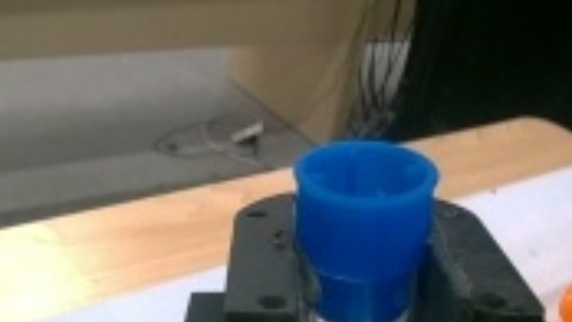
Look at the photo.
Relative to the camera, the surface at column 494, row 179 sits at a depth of 21 inches.
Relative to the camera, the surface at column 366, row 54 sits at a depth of 76 inches.
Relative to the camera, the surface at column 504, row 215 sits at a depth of 18 inches.
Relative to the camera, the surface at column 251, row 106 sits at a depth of 90 inches.
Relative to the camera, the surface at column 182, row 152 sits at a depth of 76 inches.
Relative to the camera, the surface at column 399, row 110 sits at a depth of 63 inches.
